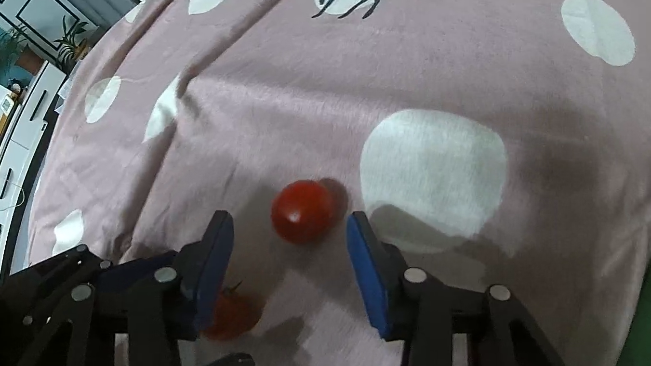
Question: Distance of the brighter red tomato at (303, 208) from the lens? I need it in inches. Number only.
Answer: 5.1

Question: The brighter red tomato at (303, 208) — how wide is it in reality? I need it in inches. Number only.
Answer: 1.2

